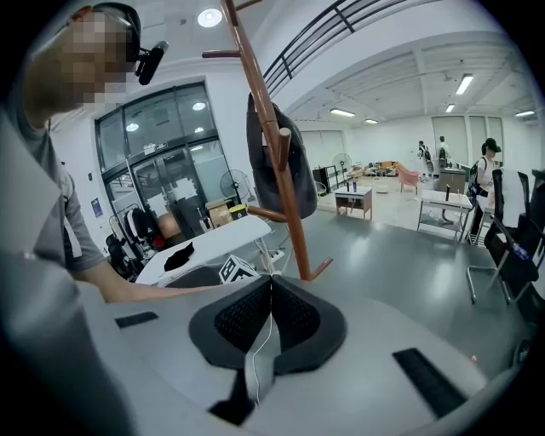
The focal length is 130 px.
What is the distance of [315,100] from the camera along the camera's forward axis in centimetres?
237.4

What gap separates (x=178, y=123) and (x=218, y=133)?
1188mm

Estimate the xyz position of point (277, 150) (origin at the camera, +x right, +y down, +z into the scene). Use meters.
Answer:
(0.007, -0.122, 0.226)

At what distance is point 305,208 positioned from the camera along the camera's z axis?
0.275 meters

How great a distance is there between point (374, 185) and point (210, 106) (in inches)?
225.42

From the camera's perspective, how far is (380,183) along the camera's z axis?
357.0cm

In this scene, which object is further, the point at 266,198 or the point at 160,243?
the point at 160,243

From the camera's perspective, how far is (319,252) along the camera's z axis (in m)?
1.643

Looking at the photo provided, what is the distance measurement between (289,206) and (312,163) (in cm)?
513.5

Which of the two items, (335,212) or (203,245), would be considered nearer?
(203,245)

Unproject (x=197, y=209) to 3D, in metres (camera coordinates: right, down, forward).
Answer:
(-1.994, -0.166, 3.112)

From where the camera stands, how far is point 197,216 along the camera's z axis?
10.684 feet

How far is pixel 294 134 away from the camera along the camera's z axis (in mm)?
240

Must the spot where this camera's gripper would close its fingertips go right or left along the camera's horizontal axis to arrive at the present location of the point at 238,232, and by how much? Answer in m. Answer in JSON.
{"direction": "left", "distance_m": 0.281}

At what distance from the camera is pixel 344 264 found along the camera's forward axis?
1.322m

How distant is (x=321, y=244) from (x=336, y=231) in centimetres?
42.1

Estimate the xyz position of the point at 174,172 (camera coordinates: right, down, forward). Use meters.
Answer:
(-2.583, -1.116, 2.769)

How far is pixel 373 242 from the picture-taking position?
4.767 feet

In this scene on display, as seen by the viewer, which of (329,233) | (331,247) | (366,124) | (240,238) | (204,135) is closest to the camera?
(240,238)

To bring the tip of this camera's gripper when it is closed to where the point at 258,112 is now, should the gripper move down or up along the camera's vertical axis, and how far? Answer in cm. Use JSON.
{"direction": "up", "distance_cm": 25.0}

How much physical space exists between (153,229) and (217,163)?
2.445 meters

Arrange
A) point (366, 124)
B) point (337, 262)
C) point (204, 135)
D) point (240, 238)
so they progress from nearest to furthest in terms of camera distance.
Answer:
point (240, 238), point (337, 262), point (204, 135), point (366, 124)

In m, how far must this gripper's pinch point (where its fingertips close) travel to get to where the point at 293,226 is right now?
0.184

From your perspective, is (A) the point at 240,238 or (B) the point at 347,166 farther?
(B) the point at 347,166

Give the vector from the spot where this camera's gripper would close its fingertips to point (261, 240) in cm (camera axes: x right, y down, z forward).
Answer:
(-9.9, 16.0, 96.0)

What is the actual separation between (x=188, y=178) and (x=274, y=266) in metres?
3.110

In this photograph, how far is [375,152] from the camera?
489.8 centimetres
